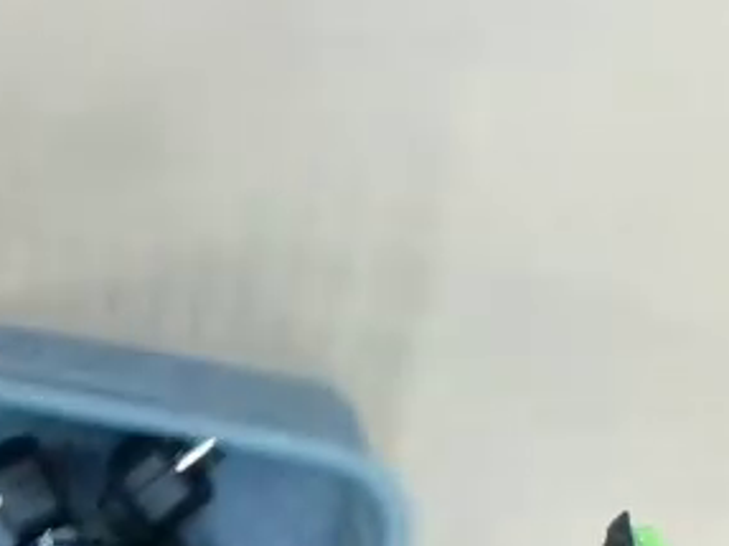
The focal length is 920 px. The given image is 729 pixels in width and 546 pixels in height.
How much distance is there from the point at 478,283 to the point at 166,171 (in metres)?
0.12

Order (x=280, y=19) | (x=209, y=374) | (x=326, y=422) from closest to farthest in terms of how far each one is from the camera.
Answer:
1. (x=326, y=422)
2. (x=209, y=374)
3. (x=280, y=19)

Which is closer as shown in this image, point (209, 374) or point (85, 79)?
point (209, 374)

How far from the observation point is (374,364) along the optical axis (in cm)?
35.1

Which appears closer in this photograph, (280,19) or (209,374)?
(209,374)

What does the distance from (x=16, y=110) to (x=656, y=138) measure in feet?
0.81

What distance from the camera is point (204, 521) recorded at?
350 mm

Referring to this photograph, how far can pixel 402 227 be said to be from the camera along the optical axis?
0.35 meters

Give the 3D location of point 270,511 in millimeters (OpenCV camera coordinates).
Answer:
(-36, 93, 350)

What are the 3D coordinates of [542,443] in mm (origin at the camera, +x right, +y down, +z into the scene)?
(71, 65, 356)

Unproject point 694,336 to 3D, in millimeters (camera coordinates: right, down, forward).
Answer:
(132, 23, 353)

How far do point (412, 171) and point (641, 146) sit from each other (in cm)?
9.0

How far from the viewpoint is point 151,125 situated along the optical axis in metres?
0.34

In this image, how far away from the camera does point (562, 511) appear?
1.176ft

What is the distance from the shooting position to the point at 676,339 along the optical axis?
0.35 metres

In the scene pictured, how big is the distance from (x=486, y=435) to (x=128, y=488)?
0.14 metres

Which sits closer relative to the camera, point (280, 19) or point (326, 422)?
point (326, 422)

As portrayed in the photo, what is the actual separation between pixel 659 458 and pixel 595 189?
110 mm

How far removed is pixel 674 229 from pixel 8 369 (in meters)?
0.25

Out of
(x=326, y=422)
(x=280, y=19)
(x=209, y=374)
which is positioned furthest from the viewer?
(x=280, y=19)

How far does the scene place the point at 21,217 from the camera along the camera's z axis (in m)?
0.34

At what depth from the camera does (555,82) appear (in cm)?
34.3

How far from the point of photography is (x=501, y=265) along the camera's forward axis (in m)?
0.35
